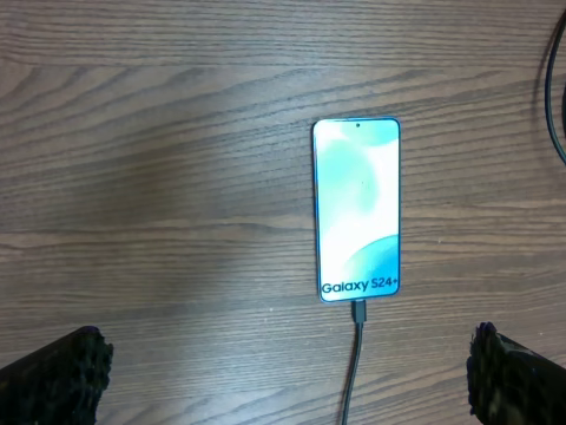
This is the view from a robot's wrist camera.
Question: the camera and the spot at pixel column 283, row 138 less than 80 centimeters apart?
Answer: Yes

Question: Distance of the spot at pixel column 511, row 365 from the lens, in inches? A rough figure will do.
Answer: Depth: 3 inches.

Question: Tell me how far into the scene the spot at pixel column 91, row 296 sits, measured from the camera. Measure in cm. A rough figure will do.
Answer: Maybe 32 centimeters.

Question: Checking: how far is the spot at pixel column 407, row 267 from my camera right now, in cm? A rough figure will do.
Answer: About 35 centimeters.

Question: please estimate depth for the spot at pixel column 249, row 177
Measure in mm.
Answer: It's roughly 318 millimeters from the lens.

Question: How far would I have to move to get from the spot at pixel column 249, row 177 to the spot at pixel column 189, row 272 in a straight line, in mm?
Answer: Somewhere around 94 millimeters.

